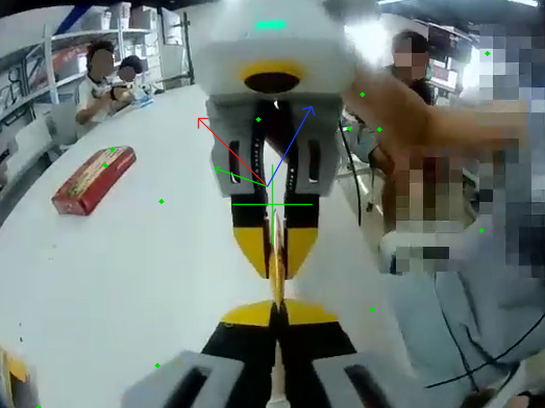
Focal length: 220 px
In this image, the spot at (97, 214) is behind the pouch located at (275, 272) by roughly 20.9 centimetres.
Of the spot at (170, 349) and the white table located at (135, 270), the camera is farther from the white table located at (135, 270).
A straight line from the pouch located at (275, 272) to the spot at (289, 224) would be 3.6 centimetres long.
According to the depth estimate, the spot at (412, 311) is 36.3 centimetres from the camera.
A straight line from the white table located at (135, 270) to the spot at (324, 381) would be 31.0 centimetres long.
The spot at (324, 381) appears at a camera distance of 4.3 centimetres.
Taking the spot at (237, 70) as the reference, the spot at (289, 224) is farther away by 7.2 centimetres.
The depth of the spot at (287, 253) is 15.0 centimetres.
